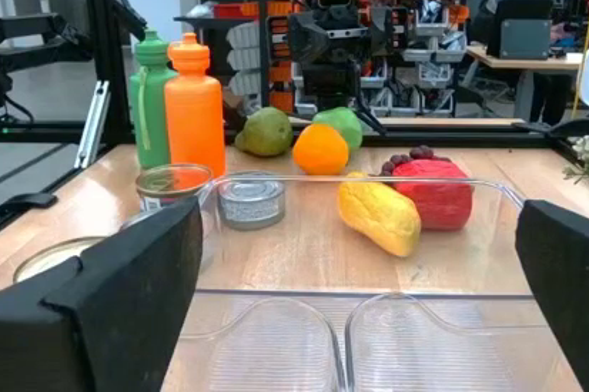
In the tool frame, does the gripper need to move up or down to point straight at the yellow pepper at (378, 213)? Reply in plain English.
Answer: Move down.
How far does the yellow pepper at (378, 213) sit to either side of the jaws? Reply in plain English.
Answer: Best guess: 2.1 inches to the right.
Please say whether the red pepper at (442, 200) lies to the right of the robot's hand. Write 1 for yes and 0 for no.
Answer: 1
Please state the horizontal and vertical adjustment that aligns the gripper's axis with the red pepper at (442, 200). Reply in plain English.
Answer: Go 4.8 inches to the right and 6.7 inches down.
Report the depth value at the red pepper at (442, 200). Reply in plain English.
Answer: 18.7 inches or so.
